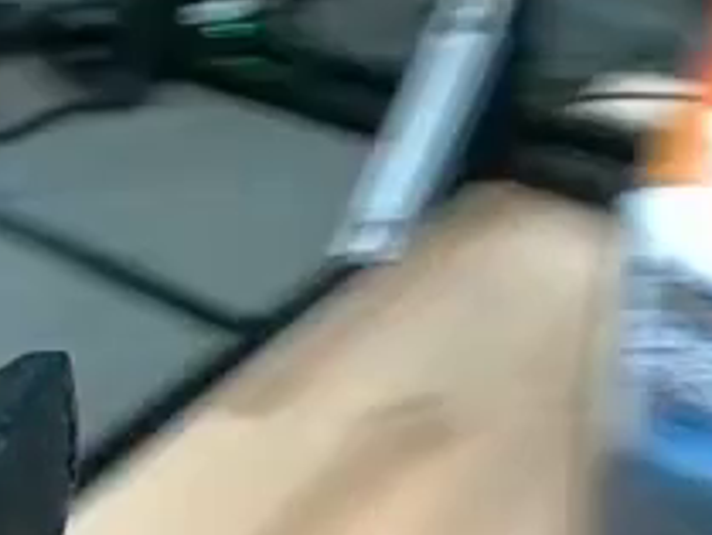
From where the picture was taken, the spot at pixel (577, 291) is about 544 mm away.
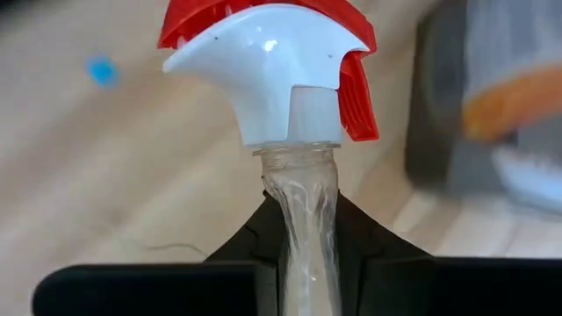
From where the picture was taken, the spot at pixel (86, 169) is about 163 mm away.
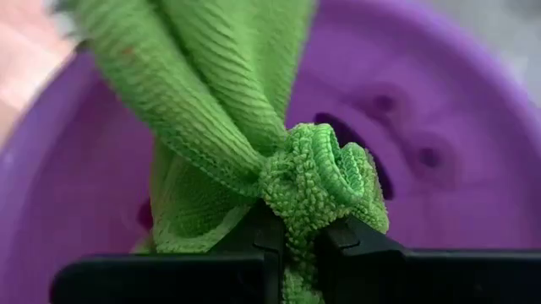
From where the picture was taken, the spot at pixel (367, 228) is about 68 mm away.
